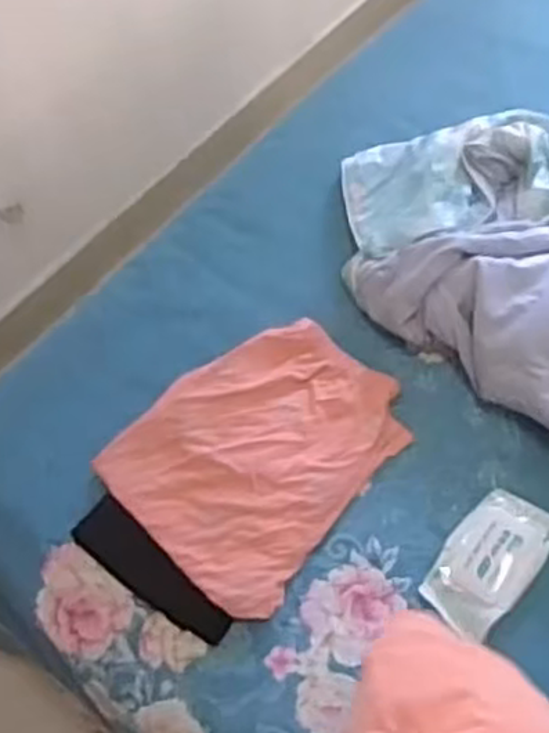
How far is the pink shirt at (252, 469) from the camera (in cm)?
108.7
